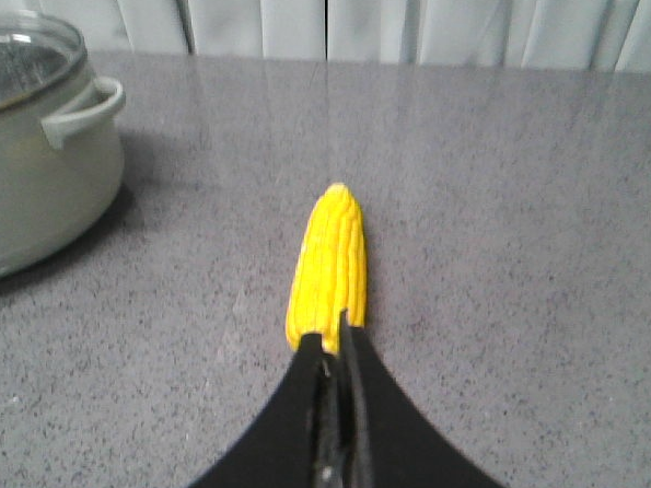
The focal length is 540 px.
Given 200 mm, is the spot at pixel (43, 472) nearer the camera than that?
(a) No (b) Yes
a
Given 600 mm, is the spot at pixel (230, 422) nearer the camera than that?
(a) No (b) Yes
b
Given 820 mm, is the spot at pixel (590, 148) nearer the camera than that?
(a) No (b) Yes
b
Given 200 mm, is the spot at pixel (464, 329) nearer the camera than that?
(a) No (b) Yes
a
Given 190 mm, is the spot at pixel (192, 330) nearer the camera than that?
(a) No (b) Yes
a
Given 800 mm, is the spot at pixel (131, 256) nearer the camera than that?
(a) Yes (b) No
a
